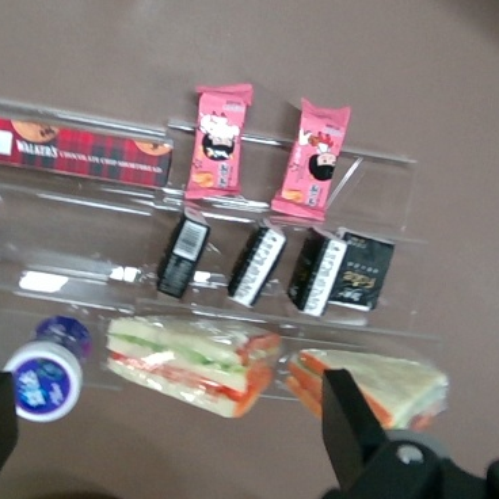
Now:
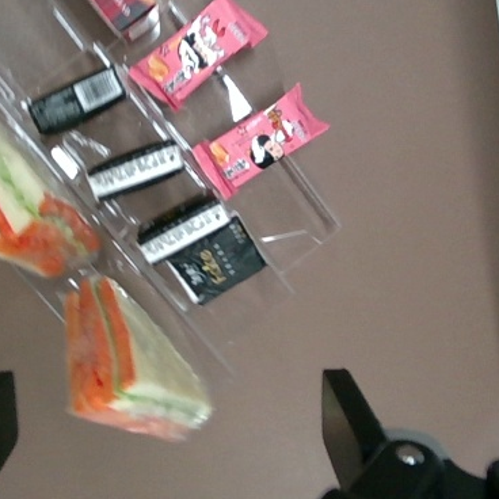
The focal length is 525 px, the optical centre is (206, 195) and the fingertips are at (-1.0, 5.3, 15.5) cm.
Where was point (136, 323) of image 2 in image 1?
[350, 369]
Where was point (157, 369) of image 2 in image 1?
[394, 390]
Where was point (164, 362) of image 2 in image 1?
[391, 378]
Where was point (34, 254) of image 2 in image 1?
[256, 387]
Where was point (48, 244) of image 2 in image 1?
[260, 373]
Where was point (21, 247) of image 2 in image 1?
[250, 395]
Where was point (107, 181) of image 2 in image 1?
[246, 289]
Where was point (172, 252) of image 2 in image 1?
[327, 296]
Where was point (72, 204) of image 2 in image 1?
[247, 331]
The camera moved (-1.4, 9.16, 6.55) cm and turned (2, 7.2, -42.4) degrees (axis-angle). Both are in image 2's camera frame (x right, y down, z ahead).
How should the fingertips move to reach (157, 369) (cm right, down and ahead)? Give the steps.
Match in image 1: (394, 390)
Lens distortion: small
Without the rotation = (394, 390) rotated by (-2, -7.2, 42.4) degrees = (146, 459)
Disparity in y = 459 - 369 = 90 px
Pixels from centre = 459 - 195 = 264 px
Depth = (focal length * move down - pixels from centre * move ahead) / disparity = (525 * 9.16 - 264 * 6.55) / 90 = (4809 - 1729.2) / 90 = 3079.8 / 90 = 34.2 cm
Right of the camera = (x - centre x) * depth / focal length = (157 - 206) * 34.2 / 525 = -3.2 cm
Down from the camera = (y - centre y) * depth / focal length = (369 - 195) * 34.2 / 525 = 11.3 cm
Offset = (right, down, depth) - fingertips = (-3.2, 11.3, 34.2) - (-1.0, 5.3, 15.5) = (-2.2, 6.0, 18.7) cm
Between the fingers? no
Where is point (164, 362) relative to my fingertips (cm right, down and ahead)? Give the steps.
Match in image 1: (391, 378)
Lens distortion: small
Without the rotation = (391, 378) rotated by (-2, -7.2, 42.4) degrees = (152, 448)
Disparity in y = 448 - 362 = 86 px
Pixels from centre = 448 - 195 = 253 px
Depth = (focal length * move down - pixels from centre * move ahead) / disparity = (525 * 9.16 - 253 * 6.55) / 86 = (4809 - 1657.15) / 86 = 3151.85 / 86 = 36.6 cm
Right of the camera = (x - centre x) * depth / focal length = (164 - 206) * 36.6 / 525 = -2.9 cm
Down from the camera = (y - centre y) * depth / focal length = (362 - 195) * 36.6 / 525 = 11.6 cm
Offset = (right, down, depth) - fingertips = (-2.9, 11.6, 36.6) - (-1.0, 5.3, 15.5) = (-1.9, 6.3, 21.1) cm
Between the fingers? no
